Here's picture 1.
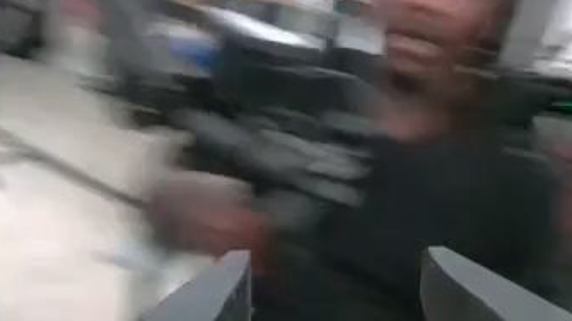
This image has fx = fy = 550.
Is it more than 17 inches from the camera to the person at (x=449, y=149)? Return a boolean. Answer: True
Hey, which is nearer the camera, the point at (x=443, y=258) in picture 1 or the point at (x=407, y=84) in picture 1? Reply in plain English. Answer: Between the point at (x=443, y=258) in picture 1 and the point at (x=407, y=84) in picture 1, the one closer to the camera is the point at (x=443, y=258) in picture 1.
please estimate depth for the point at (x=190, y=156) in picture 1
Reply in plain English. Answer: Relative to the camera, the point at (x=190, y=156) in picture 1 sits at a depth of 18.5 inches.
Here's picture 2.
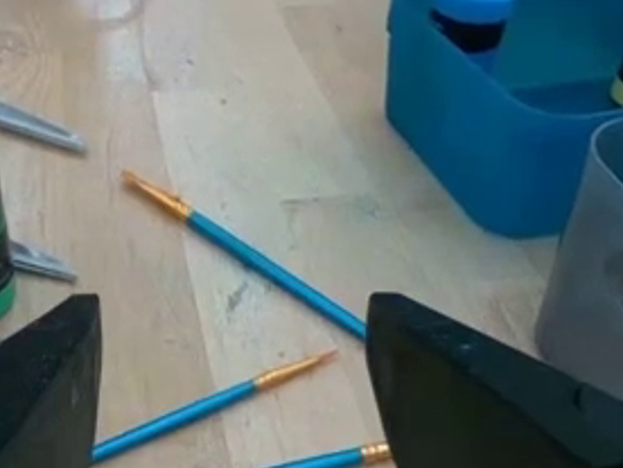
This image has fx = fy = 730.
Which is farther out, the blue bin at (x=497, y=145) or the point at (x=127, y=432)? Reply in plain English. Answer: In this photo, of the blue bin at (x=497, y=145) and the point at (x=127, y=432), the more distant one is the blue bin at (x=497, y=145).
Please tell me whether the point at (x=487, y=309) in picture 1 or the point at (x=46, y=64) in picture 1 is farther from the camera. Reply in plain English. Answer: Between the point at (x=487, y=309) in picture 1 and the point at (x=46, y=64) in picture 1, the object deeper in the scene is the point at (x=46, y=64) in picture 1.
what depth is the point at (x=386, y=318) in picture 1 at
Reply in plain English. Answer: The camera is separated from the point at (x=386, y=318) in picture 1 by 26.8 inches.
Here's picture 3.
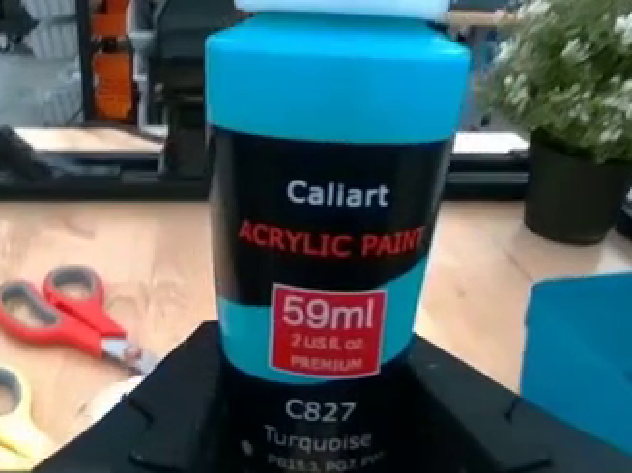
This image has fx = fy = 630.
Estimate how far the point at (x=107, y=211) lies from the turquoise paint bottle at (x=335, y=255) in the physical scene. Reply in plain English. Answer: Between the turquoise paint bottle at (x=335, y=255) and the point at (x=107, y=211), the distance is 18.8 inches.
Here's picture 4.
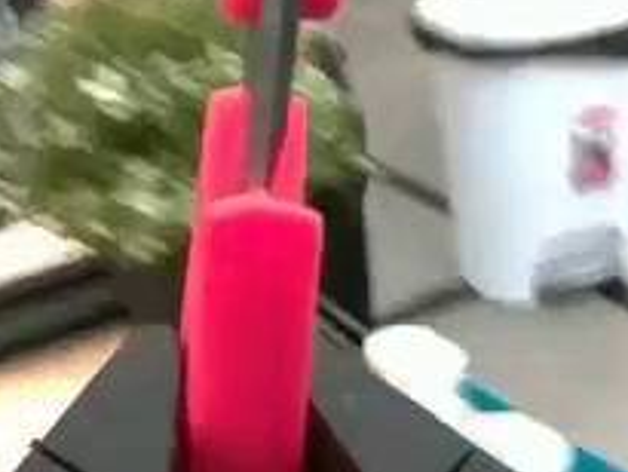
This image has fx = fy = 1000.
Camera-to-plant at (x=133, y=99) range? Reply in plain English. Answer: From the look of it, the plant at (x=133, y=99) is 16.5 inches from the camera.
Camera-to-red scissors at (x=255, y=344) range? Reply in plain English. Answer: The red scissors at (x=255, y=344) sit 3.2 inches from the camera.
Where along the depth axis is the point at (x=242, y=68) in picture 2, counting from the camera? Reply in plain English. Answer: The distance from the camera to the point at (x=242, y=68) in picture 2 comes out to 16.3 inches.
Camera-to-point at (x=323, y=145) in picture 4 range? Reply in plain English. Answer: The distance between the lens and the point at (x=323, y=145) in picture 4 is 17.5 inches.
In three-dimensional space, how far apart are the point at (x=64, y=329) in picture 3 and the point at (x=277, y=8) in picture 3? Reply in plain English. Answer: Measured point to point, the point at (x=64, y=329) in picture 3 and the point at (x=277, y=8) in picture 3 are 13.2 inches apart.
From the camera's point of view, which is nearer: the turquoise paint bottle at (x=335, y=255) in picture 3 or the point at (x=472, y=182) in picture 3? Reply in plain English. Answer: Weighing the turquoise paint bottle at (x=335, y=255) in picture 3 against the point at (x=472, y=182) in picture 3 for camera distance, the nearer is the turquoise paint bottle at (x=335, y=255) in picture 3.
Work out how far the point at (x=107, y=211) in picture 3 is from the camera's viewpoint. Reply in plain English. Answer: The point at (x=107, y=211) in picture 3 has a depth from the camera of 20.4 inches.
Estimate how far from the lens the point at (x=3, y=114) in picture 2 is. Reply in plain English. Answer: Relative to the camera, the point at (x=3, y=114) in picture 2 sits at a depth of 13.5 inches.
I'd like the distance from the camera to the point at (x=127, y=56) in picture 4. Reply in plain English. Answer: The range from the camera to the point at (x=127, y=56) in picture 4 is 16.9 inches.
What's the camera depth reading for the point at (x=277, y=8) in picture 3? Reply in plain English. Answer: The distance between the lens and the point at (x=277, y=8) in picture 3 is 2.8 inches.
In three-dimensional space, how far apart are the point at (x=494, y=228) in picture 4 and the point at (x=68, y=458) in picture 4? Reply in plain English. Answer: The point at (x=494, y=228) in picture 4 and the point at (x=68, y=458) in picture 4 sit about 79.0 inches from each other.
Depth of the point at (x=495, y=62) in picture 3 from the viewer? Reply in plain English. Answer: The point at (x=495, y=62) in picture 3 is at a depth of 19.1 inches.
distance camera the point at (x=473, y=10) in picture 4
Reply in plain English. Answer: The depth of the point at (x=473, y=10) in picture 4 is 76.7 inches.
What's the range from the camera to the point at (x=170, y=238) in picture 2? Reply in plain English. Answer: The point at (x=170, y=238) in picture 2 sits 11.9 inches from the camera.
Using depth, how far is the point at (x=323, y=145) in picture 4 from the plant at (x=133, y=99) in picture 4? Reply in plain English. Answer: The straight-line distance between the point at (x=323, y=145) in picture 4 and the plant at (x=133, y=99) in picture 4 is 3.4 inches.
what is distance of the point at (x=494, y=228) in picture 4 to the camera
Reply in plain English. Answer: From the lens, the point at (x=494, y=228) in picture 4 is about 80.5 inches away.
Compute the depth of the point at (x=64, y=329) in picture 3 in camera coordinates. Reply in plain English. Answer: Along the camera's viewing axis, the point at (x=64, y=329) in picture 3 is 14.2 inches out.
